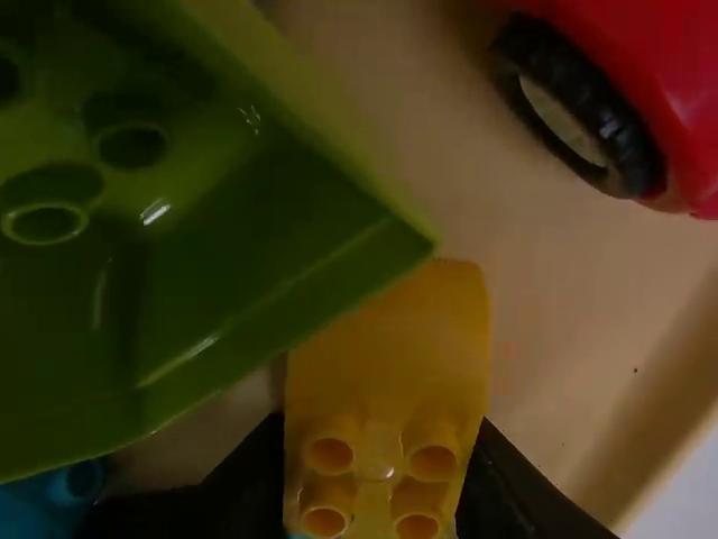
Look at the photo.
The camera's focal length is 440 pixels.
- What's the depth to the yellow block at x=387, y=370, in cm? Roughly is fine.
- 7 centimetres
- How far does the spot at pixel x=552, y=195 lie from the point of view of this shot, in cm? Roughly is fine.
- 8 centimetres
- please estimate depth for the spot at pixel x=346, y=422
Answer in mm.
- 68 millimetres
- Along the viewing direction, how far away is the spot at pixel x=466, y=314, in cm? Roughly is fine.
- 7 centimetres
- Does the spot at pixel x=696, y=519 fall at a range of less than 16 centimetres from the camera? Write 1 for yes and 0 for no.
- 1
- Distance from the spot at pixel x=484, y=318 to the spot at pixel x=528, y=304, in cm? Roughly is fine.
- 2 centimetres
